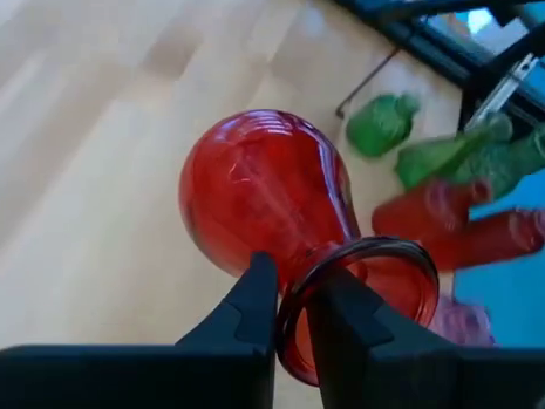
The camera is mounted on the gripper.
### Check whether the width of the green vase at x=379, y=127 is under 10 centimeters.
yep

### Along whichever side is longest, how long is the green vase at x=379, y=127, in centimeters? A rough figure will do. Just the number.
9

